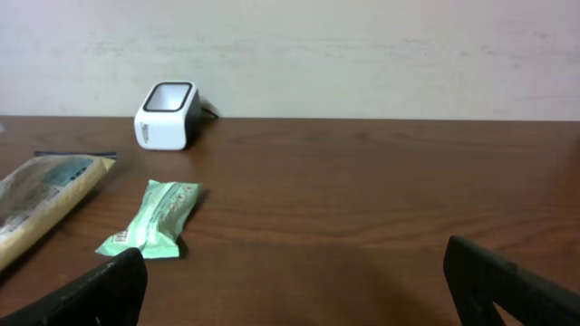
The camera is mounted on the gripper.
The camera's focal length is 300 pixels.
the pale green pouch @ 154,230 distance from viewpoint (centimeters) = 28
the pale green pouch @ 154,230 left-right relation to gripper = left
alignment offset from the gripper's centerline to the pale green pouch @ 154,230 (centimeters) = left: 13; down: 11
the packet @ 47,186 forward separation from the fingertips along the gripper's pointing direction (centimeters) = 23
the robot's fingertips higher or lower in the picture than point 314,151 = lower
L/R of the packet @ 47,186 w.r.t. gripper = left
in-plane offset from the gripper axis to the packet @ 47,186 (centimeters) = left: 29; down: 10
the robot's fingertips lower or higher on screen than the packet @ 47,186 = lower
